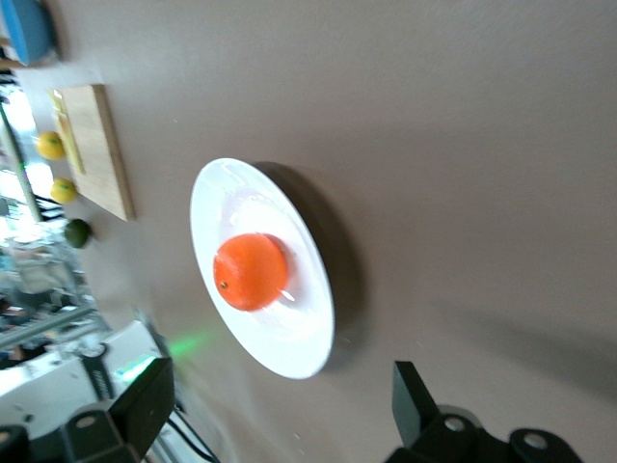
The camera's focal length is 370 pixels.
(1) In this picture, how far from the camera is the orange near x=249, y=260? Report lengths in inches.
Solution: 12.9 inches
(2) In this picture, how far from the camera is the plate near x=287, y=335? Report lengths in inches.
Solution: 15.0 inches
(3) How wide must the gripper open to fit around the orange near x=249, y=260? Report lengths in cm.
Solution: 6.6 centimetres
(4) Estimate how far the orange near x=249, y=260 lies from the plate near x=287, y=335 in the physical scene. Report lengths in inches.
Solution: 3.9 inches
